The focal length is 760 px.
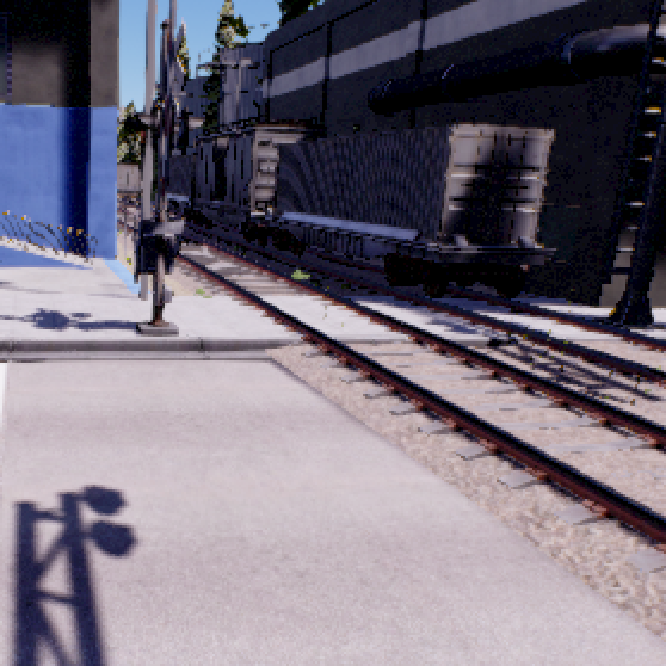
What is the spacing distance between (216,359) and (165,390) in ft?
7.24

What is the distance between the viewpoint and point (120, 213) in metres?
56.4

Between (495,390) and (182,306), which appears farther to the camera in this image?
(182,306)

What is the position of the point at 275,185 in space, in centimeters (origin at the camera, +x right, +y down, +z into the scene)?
(-239, -552, 2951)

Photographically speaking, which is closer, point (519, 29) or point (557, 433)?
point (557, 433)

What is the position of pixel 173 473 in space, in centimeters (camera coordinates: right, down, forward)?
(-170, 149, 778)

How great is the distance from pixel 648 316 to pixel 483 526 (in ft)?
40.7

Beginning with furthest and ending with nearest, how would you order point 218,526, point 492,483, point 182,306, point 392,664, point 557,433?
point 182,306 → point 557,433 → point 492,483 → point 218,526 → point 392,664

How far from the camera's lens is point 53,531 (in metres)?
6.18

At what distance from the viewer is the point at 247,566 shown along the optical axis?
6032 millimetres

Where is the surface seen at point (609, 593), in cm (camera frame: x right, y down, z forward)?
(205, 203, 633)

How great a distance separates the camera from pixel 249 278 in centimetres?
2297

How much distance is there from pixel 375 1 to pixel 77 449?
1147 inches

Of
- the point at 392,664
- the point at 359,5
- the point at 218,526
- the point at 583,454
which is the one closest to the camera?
the point at 392,664

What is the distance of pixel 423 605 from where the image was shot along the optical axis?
5838mm

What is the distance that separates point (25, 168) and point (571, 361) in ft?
62.4

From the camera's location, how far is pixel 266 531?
6.72 metres

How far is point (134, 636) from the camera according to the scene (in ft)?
16.0

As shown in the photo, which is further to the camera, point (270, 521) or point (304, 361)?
point (304, 361)

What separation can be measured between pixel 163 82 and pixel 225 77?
4652cm

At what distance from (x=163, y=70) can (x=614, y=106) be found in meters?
12.2

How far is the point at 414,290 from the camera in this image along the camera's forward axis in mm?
22418

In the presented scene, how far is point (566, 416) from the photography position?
10.9 meters
